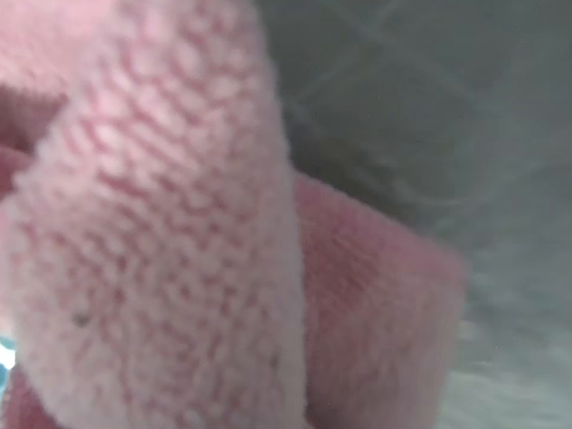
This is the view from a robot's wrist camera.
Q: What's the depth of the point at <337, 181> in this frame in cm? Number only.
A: 9.7
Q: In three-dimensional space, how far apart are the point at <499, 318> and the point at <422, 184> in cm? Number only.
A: 3.6
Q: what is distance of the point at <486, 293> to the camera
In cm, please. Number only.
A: 10.4
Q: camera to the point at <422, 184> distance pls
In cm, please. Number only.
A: 9.6
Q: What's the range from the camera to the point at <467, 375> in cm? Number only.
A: 11.1
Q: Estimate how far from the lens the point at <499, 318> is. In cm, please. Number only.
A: 10.5
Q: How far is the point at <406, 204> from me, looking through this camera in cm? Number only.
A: 9.8
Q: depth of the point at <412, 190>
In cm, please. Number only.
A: 9.7
